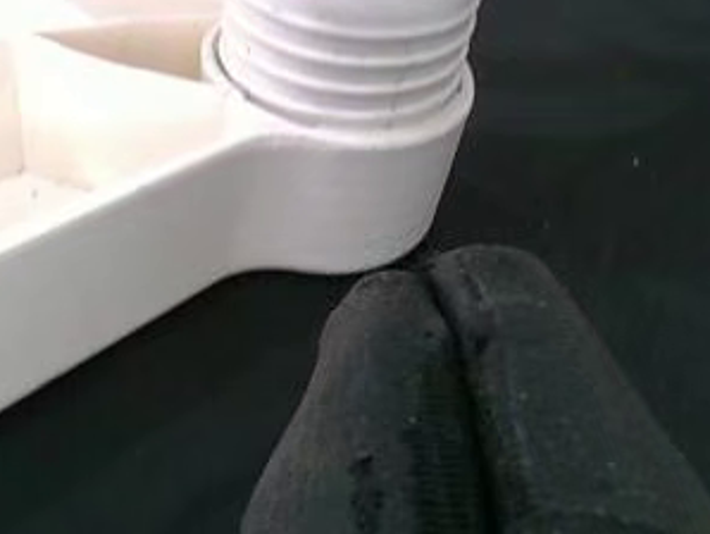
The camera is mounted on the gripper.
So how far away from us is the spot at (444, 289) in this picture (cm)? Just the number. 8.6
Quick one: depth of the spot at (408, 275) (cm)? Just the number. 9.1
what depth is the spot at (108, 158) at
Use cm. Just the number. 20.7
